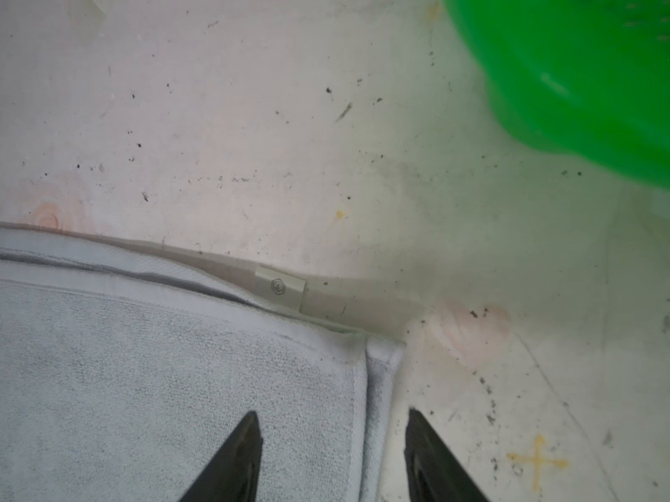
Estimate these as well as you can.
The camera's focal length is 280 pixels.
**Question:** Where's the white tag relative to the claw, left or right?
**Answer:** left

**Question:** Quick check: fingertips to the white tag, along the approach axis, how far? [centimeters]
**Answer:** 7.6

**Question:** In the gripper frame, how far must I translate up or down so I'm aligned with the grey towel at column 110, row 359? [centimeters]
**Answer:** down by 5.1

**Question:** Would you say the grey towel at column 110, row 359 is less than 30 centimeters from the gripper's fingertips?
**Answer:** yes

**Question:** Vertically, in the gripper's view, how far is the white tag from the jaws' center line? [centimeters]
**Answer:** up by 0.4

